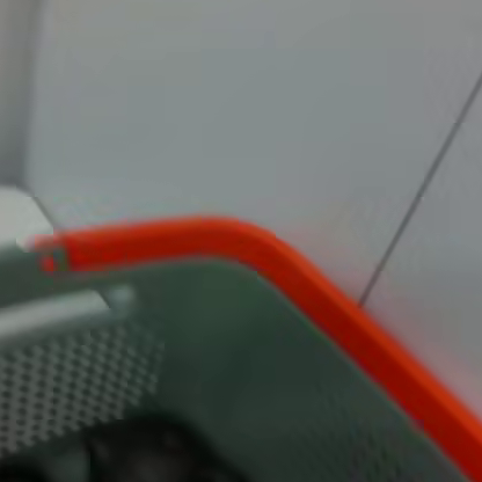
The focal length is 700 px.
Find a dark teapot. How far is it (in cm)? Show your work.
Pixel: (159, 477)
Edge pixels: (90, 479), (230, 465)
Size in the image = sqrt((230 - 90)**2 + (479 - 465)**2) = 141 px
Physical size ~ 9.0 cm
Distance = focal length * physical size / size in the image = 700 * 9.0 / 141 = 44.7 cm
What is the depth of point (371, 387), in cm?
35.9
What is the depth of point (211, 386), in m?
0.465
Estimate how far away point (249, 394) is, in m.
0.445
